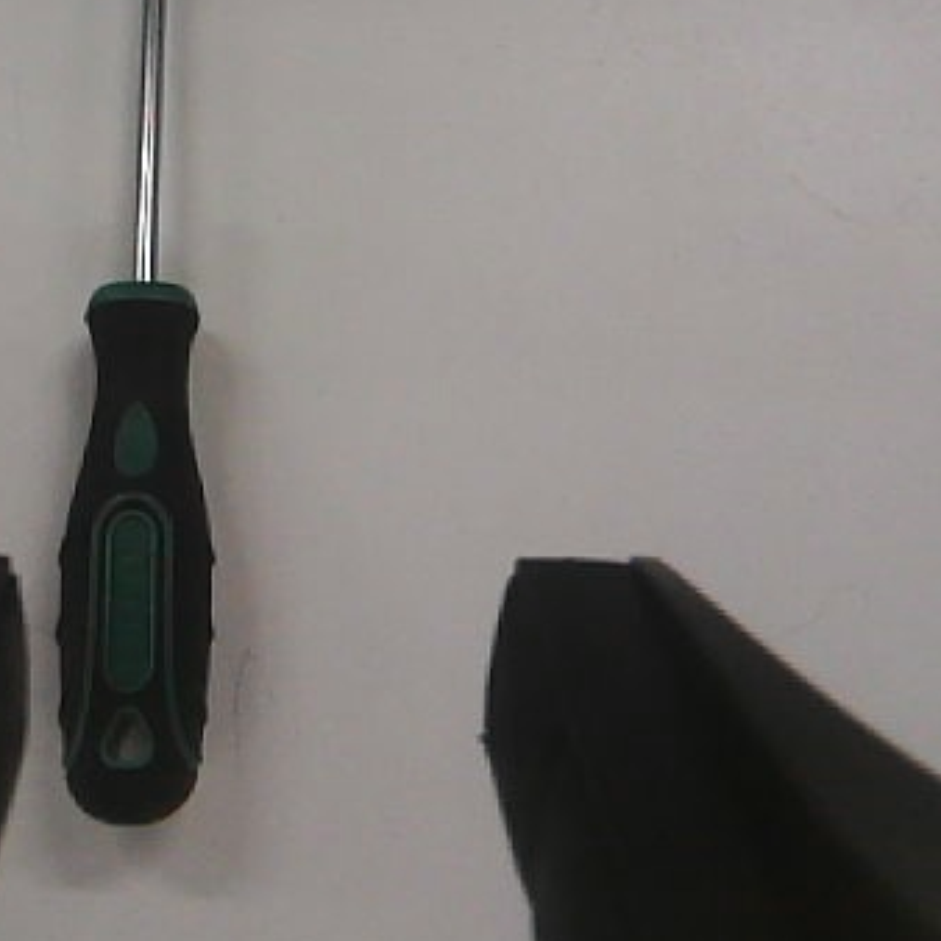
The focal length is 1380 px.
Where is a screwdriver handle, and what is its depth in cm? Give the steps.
Position in the image: (135, 627)
Edges: (128, 823), (146, 283)
Apparent size = √((146 - 128)² + (823 - 283)²) = 540 px
True size ≈ 10.8 cm
Distance from the camera = focal length · true size / apparent size = 1380 · 10.8 / 540 = 27.6 cm
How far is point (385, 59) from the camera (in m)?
0.336
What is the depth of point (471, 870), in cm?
27.6
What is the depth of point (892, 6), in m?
0.334
